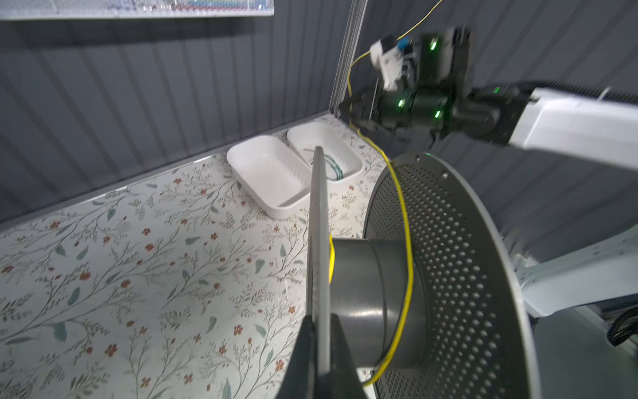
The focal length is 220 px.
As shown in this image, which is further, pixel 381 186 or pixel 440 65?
pixel 440 65

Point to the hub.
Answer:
[362,297]

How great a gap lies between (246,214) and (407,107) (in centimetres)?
42.3

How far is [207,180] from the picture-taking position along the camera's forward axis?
60.8 centimetres

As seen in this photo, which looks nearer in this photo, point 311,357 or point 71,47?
point 311,357

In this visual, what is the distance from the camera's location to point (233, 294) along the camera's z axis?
45.2 cm

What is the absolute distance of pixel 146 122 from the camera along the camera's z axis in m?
0.537

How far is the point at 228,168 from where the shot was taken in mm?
646

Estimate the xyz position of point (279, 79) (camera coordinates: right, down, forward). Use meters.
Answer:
(-0.125, -0.357, 0.712)

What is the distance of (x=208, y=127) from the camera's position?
0.655 metres

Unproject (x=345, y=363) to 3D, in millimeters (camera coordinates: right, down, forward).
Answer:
(8, 46, 68)

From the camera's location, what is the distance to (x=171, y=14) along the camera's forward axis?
350 mm

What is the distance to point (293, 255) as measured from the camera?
20.64 inches

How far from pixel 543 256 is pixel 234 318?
0.819 metres

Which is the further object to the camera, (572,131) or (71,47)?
(71,47)

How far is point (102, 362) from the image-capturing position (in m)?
0.357

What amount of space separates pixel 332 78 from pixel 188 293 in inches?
31.67

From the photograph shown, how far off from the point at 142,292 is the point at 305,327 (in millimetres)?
490
